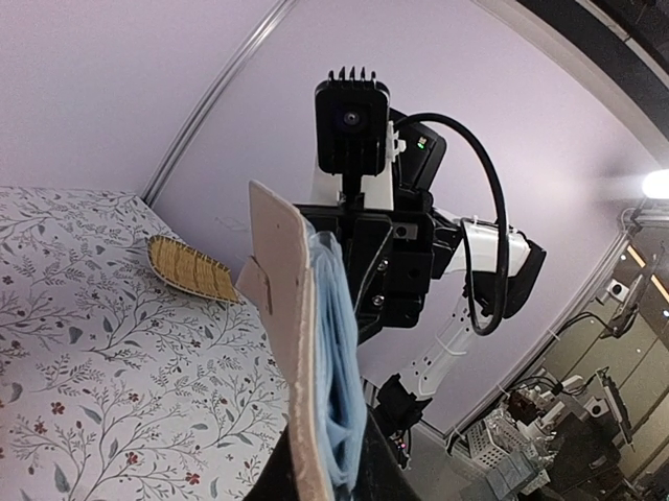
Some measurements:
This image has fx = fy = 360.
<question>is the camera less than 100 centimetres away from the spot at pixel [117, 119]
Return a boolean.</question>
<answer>True</answer>
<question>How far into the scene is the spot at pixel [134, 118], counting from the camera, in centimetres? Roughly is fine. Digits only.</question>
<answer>67</answer>
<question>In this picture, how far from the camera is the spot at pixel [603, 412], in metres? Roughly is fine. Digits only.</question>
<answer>0.61</answer>
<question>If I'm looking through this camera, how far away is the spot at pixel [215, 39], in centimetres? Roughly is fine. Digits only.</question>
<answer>71</answer>
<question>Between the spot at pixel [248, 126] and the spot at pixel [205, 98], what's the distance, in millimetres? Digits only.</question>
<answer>147</answer>
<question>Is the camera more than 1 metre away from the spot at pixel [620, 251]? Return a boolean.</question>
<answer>False</answer>
